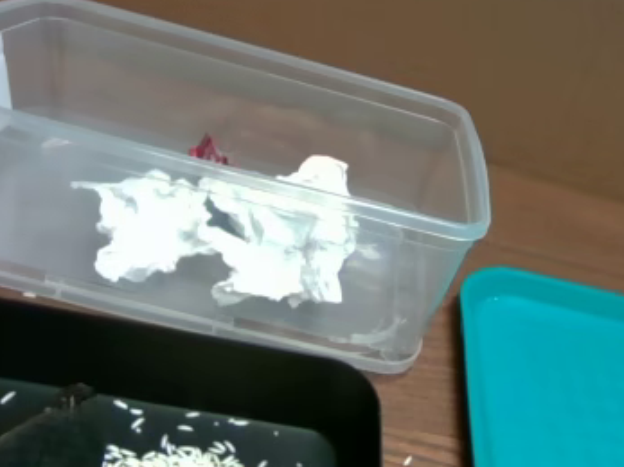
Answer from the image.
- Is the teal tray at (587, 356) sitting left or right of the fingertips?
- Right.
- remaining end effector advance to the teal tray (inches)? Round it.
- About 10 inches.
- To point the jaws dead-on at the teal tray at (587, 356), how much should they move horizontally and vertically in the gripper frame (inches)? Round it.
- 5 inches right, 8 inches down.
